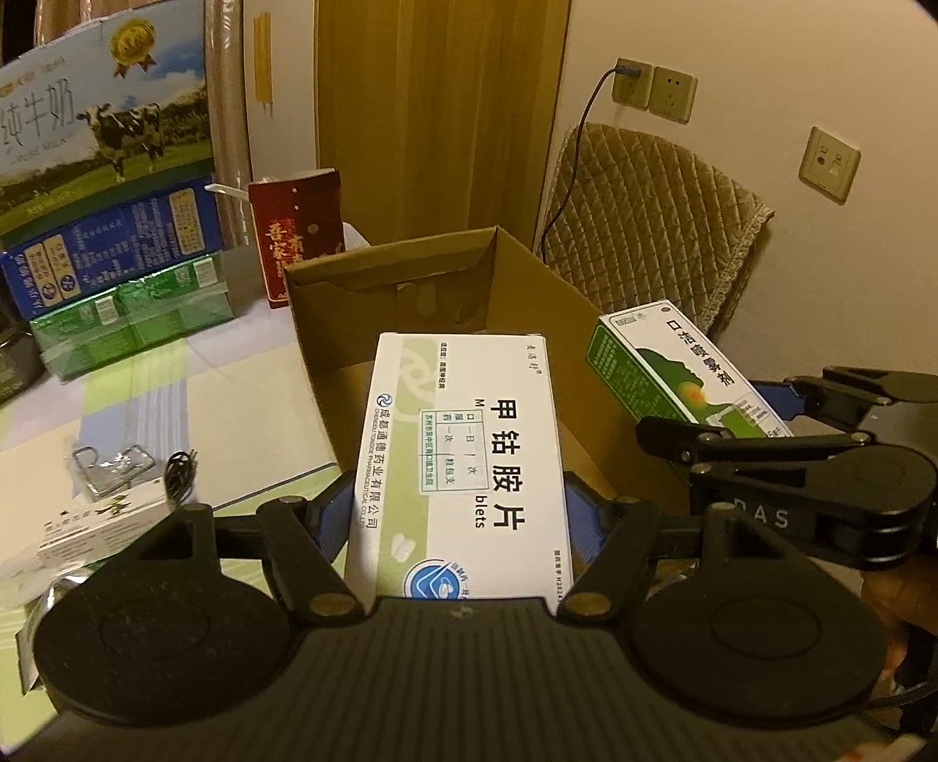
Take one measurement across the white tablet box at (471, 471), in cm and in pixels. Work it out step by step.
Physical size ≈ 6.7 cm
Edge pixels: (357, 468), (561, 474)
Size in pixels = sqrt((561 - 357)^2 + (474 - 468)^2) = 204 px
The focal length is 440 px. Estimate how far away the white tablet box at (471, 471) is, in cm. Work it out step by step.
Depth = focal length * physical size / size in pixels = 440 * 6.7 / 204 = 14.5 cm
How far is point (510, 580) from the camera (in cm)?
11.6
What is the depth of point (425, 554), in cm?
12.0
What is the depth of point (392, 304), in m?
0.406
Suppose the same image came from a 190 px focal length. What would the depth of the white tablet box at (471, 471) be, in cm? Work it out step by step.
Depth = focal length * physical size / size in pixels = 190 * 6.7 / 204 = 6.2 cm
